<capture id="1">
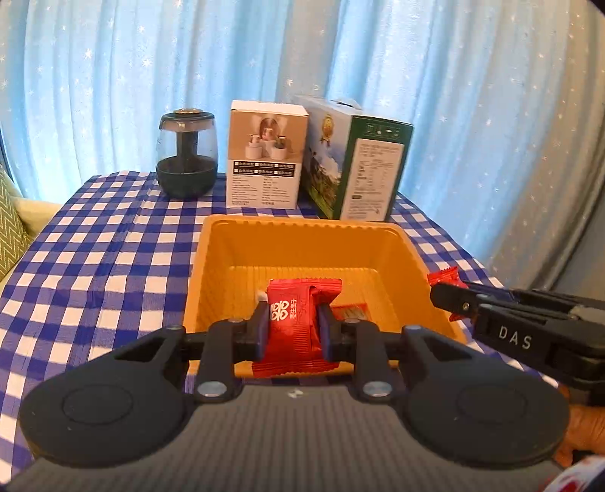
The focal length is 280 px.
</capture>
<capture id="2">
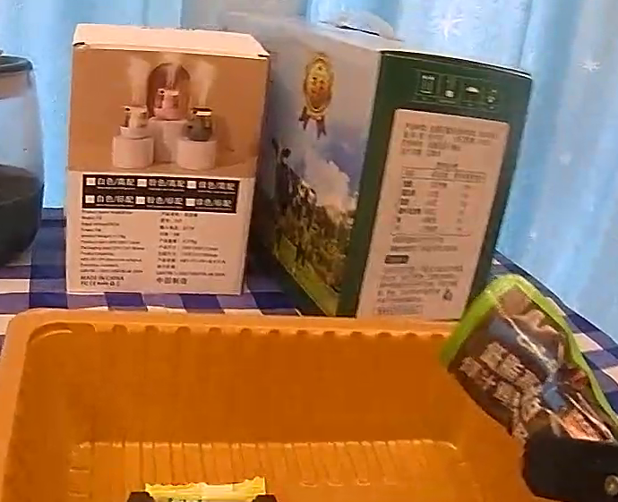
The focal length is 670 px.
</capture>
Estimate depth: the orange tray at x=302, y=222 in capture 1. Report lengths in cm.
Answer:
37.1
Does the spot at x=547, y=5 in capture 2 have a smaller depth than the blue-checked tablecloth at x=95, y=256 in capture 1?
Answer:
No.
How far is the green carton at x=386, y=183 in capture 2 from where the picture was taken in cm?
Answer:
42.8
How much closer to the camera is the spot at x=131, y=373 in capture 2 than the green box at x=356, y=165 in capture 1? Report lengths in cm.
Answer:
11.8
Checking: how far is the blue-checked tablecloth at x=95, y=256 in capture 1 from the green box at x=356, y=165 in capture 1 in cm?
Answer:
43.1
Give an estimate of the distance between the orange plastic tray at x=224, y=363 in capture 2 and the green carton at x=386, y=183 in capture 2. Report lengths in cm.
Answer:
16.7
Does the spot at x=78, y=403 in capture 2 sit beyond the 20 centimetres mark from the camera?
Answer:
Yes.
